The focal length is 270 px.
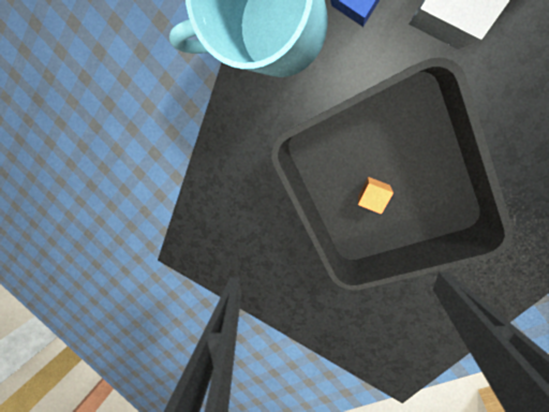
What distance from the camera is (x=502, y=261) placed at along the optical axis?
0.265 m

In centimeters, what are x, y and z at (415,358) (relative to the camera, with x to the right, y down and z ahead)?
(17.2, 18.7, 33.3)

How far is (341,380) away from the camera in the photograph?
37.8cm

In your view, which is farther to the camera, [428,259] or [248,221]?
[248,221]

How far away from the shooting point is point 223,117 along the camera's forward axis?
0.931 feet

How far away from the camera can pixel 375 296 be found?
315 mm

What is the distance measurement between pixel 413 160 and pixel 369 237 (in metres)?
0.088

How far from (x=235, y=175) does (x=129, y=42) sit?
0.173 m

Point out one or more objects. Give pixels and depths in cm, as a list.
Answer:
- block (374, 195): 24.8 cm
- mug (255, 33): 24.4 cm
- tray (404, 155): 25.0 cm

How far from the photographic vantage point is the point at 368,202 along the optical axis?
252 millimetres

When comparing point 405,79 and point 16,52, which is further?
point 16,52

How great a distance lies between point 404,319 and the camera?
1.038 feet

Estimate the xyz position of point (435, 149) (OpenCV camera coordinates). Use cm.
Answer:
(14.3, -5.0, 24.2)

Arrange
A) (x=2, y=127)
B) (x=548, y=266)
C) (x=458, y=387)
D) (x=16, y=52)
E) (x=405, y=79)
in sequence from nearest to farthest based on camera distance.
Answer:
1. (x=405, y=79)
2. (x=548, y=266)
3. (x=16, y=52)
4. (x=2, y=127)
5. (x=458, y=387)

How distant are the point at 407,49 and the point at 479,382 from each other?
4.885ft

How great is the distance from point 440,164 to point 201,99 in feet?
0.787

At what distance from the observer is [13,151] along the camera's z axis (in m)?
0.379

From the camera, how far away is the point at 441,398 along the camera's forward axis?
123.9cm
